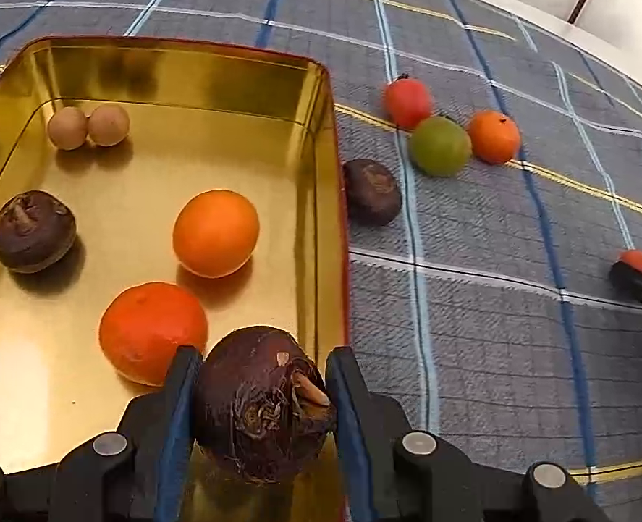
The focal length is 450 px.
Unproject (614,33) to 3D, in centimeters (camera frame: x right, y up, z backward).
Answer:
(62.5, 45.0, -68.2)

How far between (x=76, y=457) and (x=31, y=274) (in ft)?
0.472

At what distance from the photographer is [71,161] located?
21.2 centimetres

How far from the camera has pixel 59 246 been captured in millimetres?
168

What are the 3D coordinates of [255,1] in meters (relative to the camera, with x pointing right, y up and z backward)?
(-0.053, 0.233, -0.350)

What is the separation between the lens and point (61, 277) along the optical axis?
0.178 m

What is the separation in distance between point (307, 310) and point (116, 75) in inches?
6.78

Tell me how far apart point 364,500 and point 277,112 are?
0.753ft

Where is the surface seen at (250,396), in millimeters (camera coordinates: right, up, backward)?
(-15, -31, -98)

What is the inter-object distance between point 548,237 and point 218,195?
0.702 ft

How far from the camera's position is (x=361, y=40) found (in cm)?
34.6

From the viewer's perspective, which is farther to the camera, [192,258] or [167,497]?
[192,258]

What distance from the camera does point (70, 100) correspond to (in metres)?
0.229

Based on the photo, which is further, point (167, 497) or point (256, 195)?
point (256, 195)

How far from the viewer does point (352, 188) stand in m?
0.218

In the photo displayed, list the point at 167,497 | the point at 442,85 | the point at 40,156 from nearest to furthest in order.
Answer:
the point at 167,497, the point at 40,156, the point at 442,85

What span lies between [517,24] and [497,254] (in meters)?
0.416

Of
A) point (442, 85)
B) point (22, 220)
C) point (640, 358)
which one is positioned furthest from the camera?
point (442, 85)

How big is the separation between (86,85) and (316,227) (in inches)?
6.40

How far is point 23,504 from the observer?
57 millimetres

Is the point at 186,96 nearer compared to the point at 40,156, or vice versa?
the point at 40,156

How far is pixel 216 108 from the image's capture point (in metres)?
0.251

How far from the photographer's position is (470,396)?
0.196m
